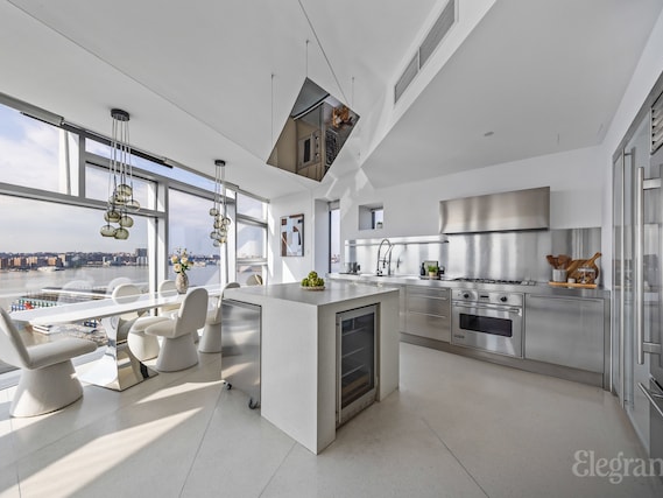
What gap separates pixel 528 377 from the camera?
295 centimetres

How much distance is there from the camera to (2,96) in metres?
2.35

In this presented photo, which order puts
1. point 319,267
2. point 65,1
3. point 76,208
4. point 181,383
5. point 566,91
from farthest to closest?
point 319,267
point 76,208
point 181,383
point 566,91
point 65,1

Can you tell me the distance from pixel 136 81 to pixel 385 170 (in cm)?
314

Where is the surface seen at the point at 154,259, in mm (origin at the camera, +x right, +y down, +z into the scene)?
(-2872, 166, 4123)

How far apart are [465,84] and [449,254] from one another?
2731 mm

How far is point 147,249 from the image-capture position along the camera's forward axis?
4082mm

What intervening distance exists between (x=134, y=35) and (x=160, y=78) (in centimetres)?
44

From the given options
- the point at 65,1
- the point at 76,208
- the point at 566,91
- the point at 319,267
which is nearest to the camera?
the point at 65,1

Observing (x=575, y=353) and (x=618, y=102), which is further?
(x=575, y=353)

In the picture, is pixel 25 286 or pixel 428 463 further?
pixel 25 286

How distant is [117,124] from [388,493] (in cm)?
413

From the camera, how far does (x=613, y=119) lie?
2630 millimetres

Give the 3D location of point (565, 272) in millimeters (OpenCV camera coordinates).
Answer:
(2655, 264, 3214)

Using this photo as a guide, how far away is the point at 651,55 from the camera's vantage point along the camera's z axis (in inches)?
63.5

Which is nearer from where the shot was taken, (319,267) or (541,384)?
(541,384)

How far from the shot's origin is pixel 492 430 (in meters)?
1.97

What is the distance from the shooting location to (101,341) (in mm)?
3205

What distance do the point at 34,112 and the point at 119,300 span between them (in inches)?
82.4

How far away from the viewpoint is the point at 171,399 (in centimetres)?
225

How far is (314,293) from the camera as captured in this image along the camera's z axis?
2.28 meters

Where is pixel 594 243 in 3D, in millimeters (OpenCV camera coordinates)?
(3017, -70, 3265)

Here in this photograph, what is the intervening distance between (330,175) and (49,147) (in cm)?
382
